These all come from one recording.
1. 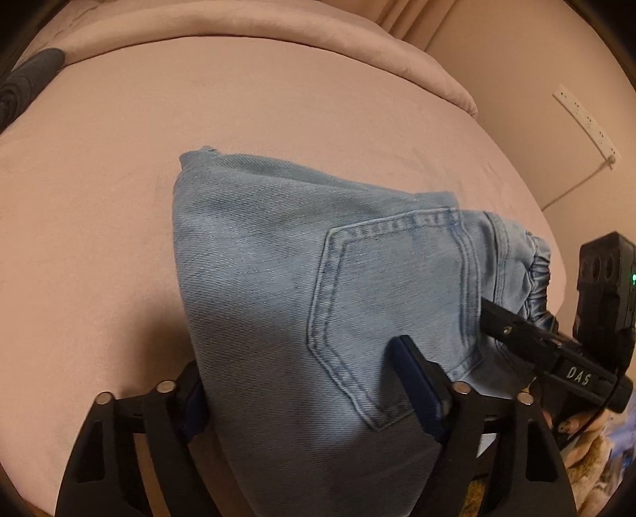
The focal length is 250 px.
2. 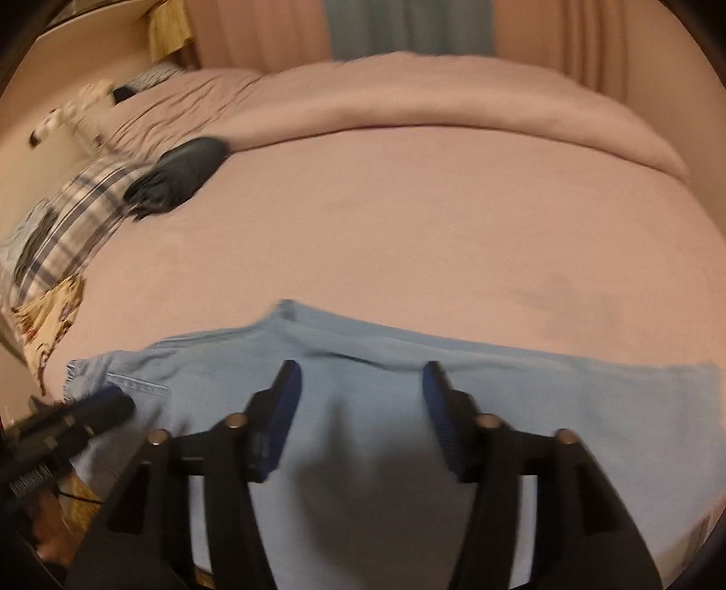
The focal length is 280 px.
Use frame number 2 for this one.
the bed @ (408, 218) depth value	11.9 inches
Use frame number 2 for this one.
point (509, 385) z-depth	6.5 inches
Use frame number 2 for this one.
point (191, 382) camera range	7.9 inches
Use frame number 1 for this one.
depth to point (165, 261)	4.4 inches
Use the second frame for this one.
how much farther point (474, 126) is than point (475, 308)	9.5 inches
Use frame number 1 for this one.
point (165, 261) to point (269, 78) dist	10.6 inches
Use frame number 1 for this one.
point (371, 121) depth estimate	10.0 inches
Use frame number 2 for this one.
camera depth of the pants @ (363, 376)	7.5 inches
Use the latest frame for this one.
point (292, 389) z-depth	4.2 inches
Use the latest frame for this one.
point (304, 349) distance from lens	8.2 inches
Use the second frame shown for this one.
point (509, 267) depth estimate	9.2 inches
